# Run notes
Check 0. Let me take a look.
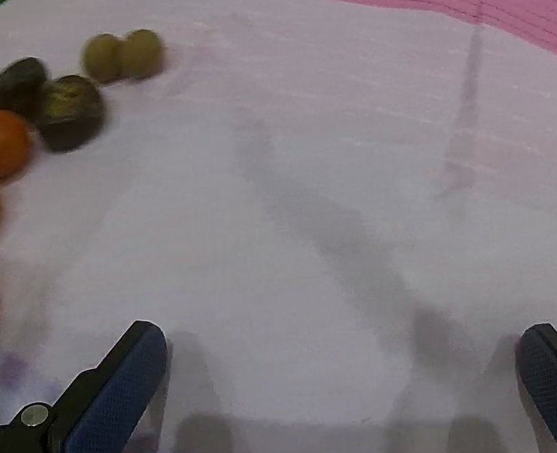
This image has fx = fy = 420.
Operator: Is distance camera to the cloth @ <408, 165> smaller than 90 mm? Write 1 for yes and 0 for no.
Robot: 0
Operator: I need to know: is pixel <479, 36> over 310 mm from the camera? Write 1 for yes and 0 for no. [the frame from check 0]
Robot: 0
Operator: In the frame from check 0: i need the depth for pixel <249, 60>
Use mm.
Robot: 198
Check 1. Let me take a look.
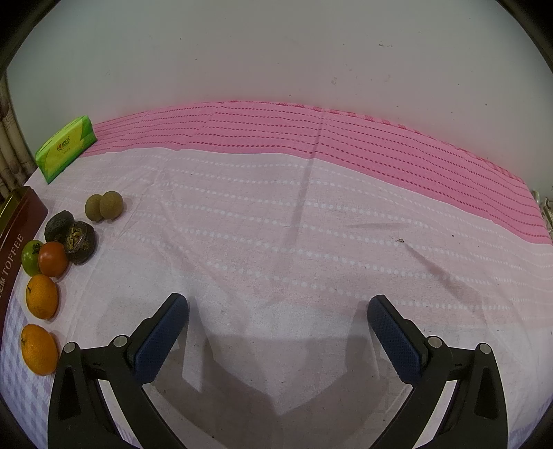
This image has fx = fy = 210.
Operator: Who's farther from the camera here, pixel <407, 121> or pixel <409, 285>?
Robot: pixel <407, 121>
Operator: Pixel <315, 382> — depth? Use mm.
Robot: 85
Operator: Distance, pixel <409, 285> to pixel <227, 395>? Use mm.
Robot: 123
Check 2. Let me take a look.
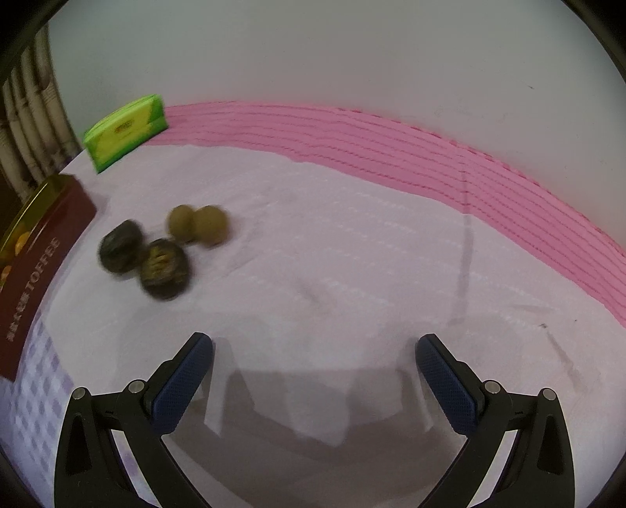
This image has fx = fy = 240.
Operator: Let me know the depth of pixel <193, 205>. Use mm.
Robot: 170
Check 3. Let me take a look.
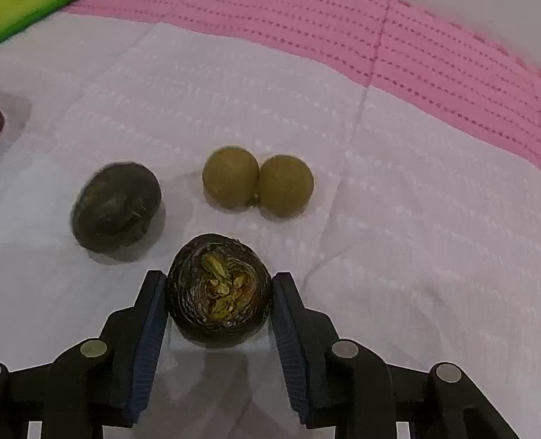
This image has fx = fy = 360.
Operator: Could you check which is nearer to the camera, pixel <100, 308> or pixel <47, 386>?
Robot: pixel <47, 386>
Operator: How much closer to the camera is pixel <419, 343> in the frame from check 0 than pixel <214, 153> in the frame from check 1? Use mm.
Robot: 85
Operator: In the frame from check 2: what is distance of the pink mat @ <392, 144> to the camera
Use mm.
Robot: 220
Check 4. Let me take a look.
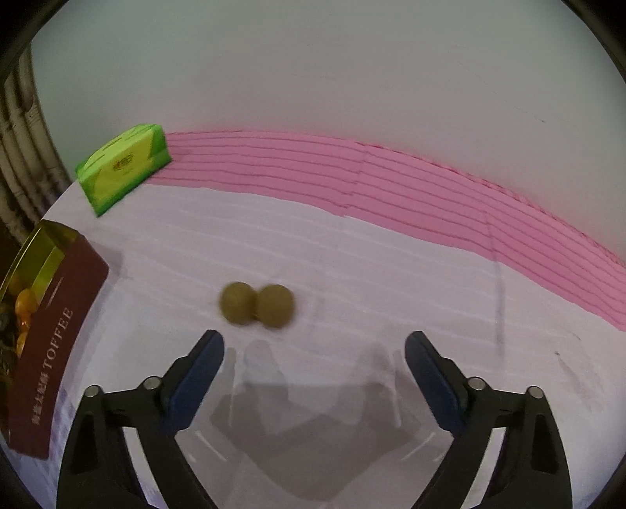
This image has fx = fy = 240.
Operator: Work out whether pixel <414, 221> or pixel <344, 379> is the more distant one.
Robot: pixel <414, 221>
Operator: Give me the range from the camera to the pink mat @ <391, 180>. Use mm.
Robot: 236
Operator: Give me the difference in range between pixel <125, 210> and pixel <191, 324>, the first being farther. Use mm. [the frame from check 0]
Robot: 26
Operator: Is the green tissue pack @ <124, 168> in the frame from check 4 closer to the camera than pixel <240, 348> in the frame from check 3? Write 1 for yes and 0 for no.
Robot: 0
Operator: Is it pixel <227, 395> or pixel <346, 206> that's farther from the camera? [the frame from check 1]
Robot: pixel <346, 206>
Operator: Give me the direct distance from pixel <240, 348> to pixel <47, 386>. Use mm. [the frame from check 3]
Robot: 79
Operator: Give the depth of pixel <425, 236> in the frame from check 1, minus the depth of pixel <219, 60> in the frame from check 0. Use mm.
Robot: -64
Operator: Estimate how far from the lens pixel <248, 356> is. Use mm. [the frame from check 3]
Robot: 127
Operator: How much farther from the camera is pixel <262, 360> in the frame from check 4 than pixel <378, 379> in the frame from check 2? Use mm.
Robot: 30
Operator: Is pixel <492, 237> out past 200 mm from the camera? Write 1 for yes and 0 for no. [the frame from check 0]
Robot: 0
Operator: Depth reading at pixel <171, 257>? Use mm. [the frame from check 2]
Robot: 121
